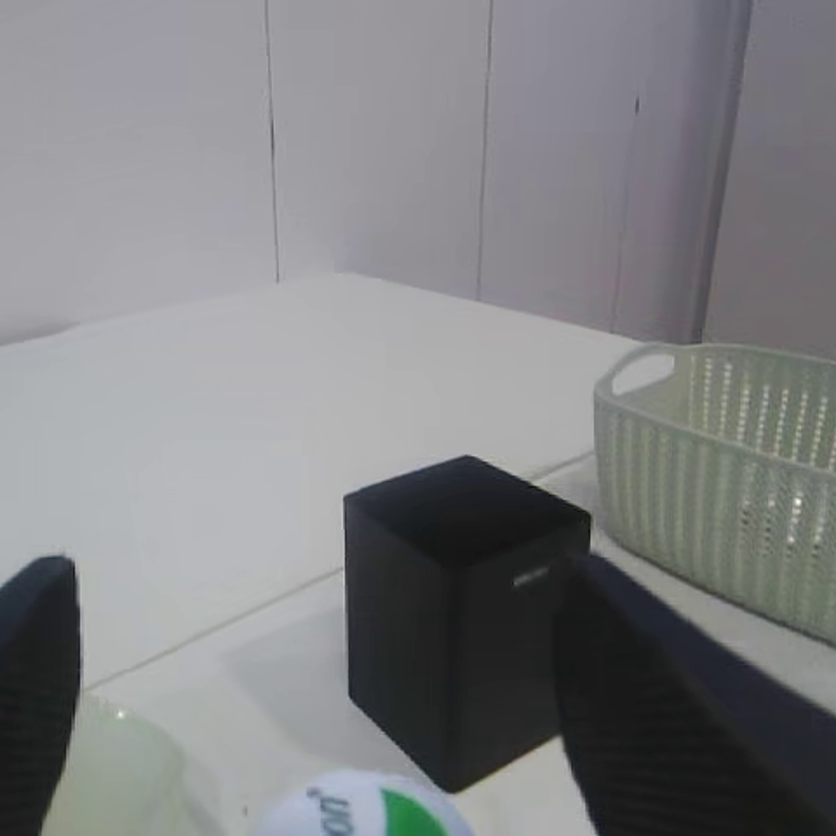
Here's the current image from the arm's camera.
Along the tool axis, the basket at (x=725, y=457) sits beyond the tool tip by 28 centimeters.
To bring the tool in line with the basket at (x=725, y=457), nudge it right.
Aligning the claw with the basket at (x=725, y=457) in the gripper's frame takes 20 centimeters to the right and 11 centimeters down.
